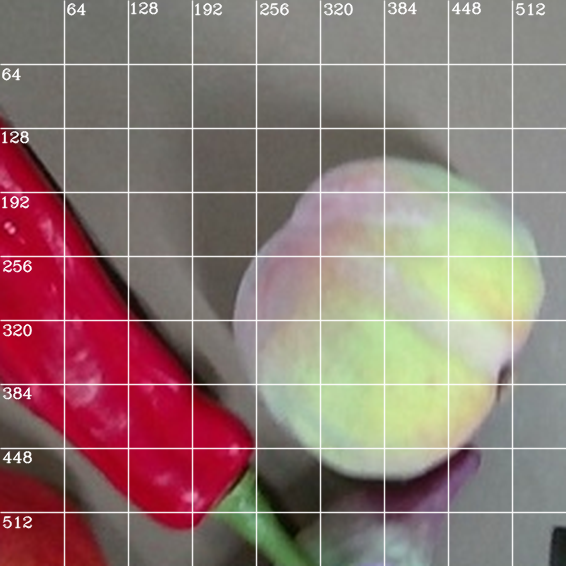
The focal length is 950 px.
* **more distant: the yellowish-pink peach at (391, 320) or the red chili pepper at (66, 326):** red chili pepper
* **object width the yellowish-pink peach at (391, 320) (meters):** 0.07
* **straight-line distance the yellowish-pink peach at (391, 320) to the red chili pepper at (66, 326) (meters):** 0.09
